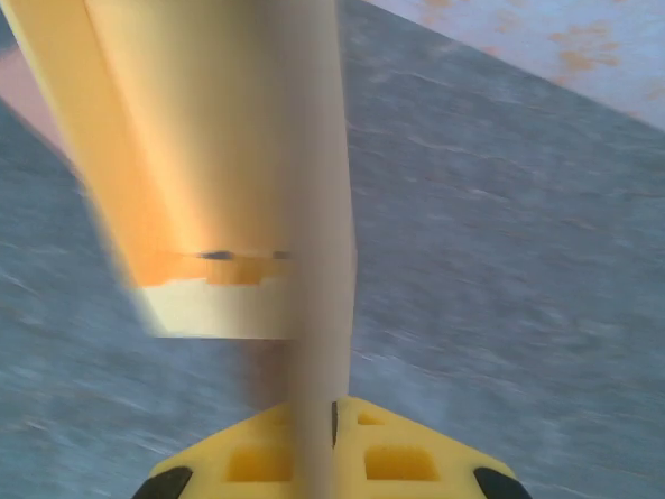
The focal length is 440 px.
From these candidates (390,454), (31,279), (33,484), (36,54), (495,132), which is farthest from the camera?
(495,132)

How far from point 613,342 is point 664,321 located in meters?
0.046

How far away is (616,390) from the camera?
1.000ft

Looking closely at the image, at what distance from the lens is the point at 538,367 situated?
0.308 metres

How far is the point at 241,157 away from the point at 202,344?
0.504ft

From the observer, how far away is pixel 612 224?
0.357 meters

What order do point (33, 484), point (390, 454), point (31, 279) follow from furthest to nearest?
1. point (31, 279)
2. point (33, 484)
3. point (390, 454)

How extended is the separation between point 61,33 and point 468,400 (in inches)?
11.75

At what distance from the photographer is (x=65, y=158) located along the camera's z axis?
35.4cm

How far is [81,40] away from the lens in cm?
16.6

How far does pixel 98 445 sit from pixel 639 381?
36.9cm

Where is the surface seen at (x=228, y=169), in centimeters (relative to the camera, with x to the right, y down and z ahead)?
(-4.9, -3.8, 20.8)

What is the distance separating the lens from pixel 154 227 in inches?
8.54

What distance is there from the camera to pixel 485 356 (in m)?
0.310

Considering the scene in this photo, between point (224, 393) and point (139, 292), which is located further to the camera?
point (224, 393)

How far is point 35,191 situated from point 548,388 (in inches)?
16.22

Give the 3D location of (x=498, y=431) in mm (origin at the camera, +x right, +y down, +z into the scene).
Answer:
(111, 121, 290)

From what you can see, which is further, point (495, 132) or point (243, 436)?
point (495, 132)

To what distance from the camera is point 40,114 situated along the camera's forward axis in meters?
0.324

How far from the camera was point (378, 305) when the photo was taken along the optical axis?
1.051 ft

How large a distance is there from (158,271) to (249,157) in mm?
74

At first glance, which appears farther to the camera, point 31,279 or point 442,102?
point 442,102

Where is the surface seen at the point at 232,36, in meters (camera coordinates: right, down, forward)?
(-0.040, -0.085, 0.174)
